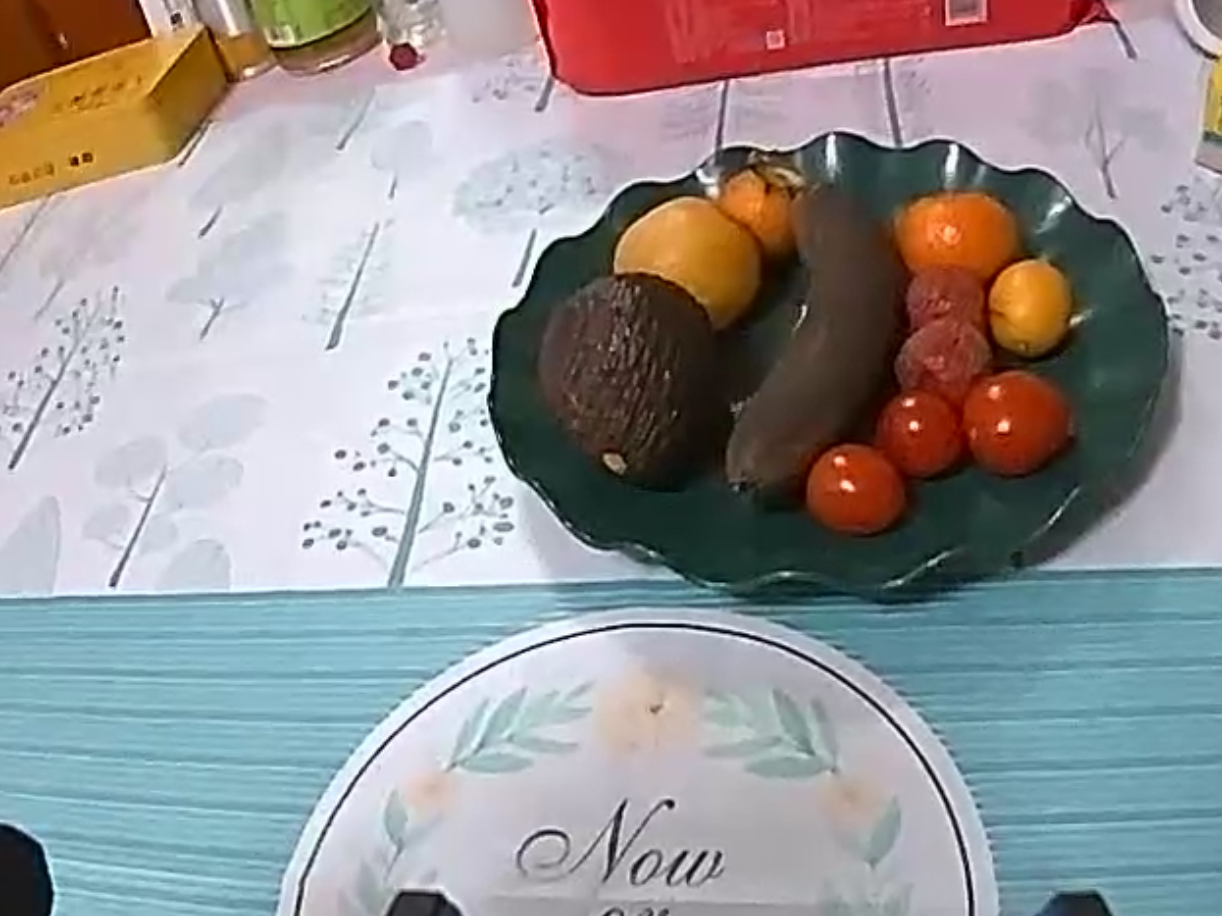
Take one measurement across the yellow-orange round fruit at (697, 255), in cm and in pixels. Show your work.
True size ≈ 5.2 cm
Edge pixels: (635, 222), (760, 288)
Size in pixels = √((760 − 635)² + (288 − 222)²) = 141 px
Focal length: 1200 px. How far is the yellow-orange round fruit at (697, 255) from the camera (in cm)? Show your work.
Depth = focal length × true size ÷ size in pixels = 1200 × 5.2 ÷ 141 = 44.3 cm
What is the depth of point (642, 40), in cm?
55.6
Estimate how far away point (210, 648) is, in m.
0.395
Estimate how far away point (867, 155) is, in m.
0.481
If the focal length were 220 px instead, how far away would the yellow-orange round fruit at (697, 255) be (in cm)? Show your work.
Depth = focal length × true size ÷ size in pixels = 220 × 5.2 ÷ 141 = 8.1 cm
